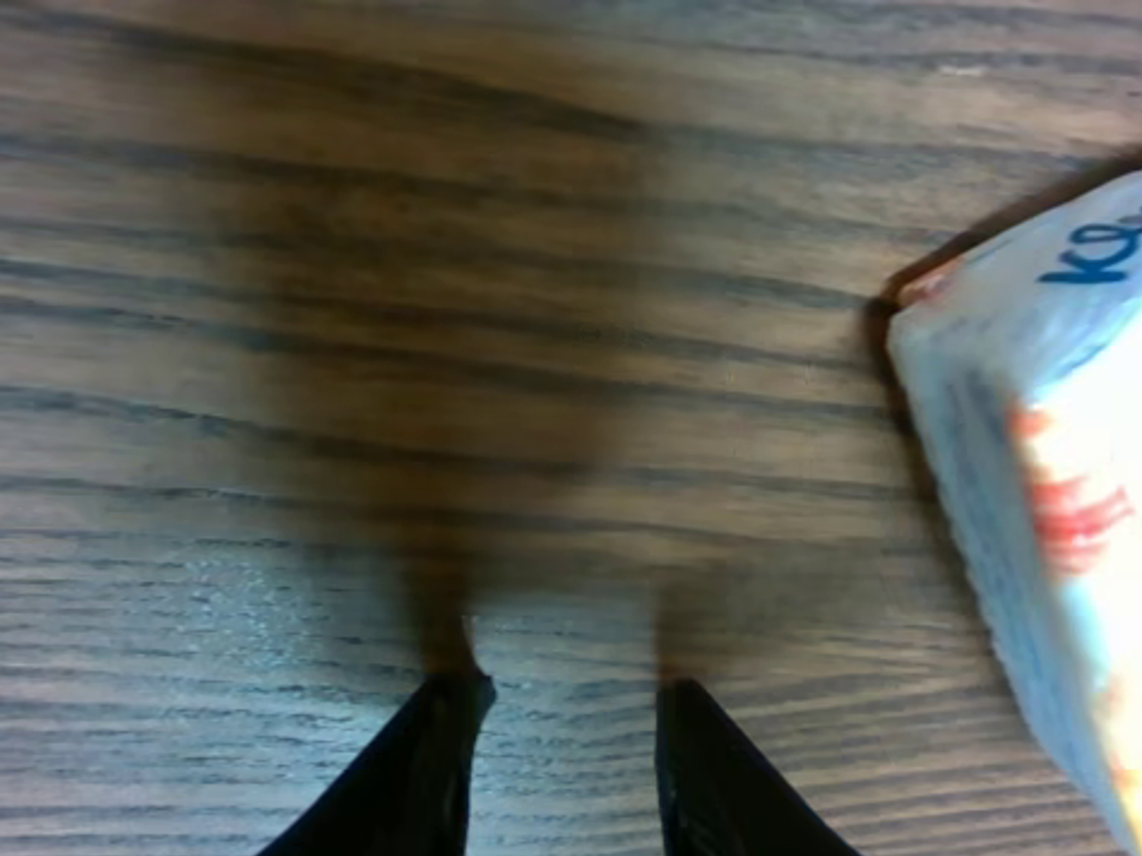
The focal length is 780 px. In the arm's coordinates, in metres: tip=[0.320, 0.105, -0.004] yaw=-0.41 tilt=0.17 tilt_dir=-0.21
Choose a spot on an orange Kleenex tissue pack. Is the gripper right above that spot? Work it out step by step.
Orange Kleenex tissue pack: pixel (1119, 345)
Going straight down, the gripper lands at: (559, 698)
Offset right in the image: about 0.041 m
Offset up in the image: about 0.052 m
Image right, in the arm's axes = (cos(yaw), sin(yaw)) = (cos(-0.41), sin(-0.41)) = (0.917, -0.399)
Image up, in the arm's axes = (-sin(yaw), cos(yaw)) = (0.399, 0.917)
Move = offset right * image right + offset up * image up = 0.041 * (0.917, -0.399) + 0.052 * (0.399, 0.917) = (0.058, 0.031) m
New position = tip + move = (0.320, 0.105) + (0.058, 0.031) = (0.378, 0.136) m
Distance to move = sqrt(0.058^2 + 0.031^2) = 0.066 m
Lined up (within 0.02 m)? 0.066 >= 0.02, so no
